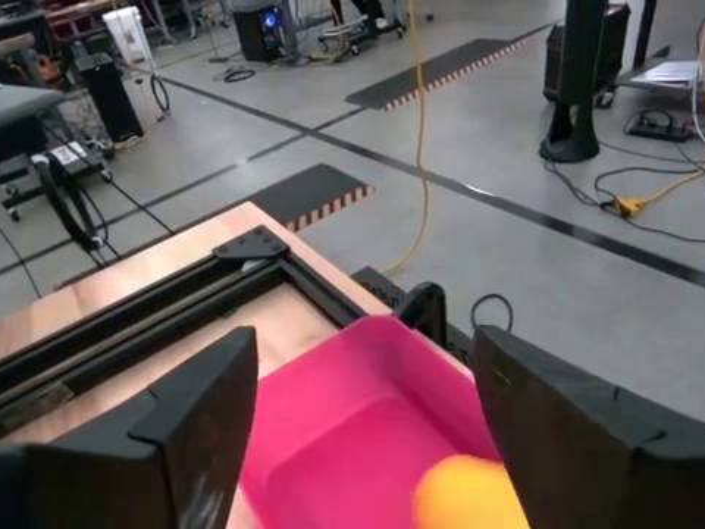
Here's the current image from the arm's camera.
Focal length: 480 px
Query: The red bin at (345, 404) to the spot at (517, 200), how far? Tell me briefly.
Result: Close to 1.91 m.
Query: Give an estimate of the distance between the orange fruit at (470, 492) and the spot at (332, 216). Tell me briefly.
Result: I'd say 1.98 m.
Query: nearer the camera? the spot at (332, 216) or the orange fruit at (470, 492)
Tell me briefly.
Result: The closer one is the orange fruit at (470, 492).
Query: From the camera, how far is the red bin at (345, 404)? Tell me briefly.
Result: 0.31 m, roughly.
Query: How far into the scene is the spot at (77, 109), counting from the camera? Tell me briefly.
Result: I'd say 3.55 m.
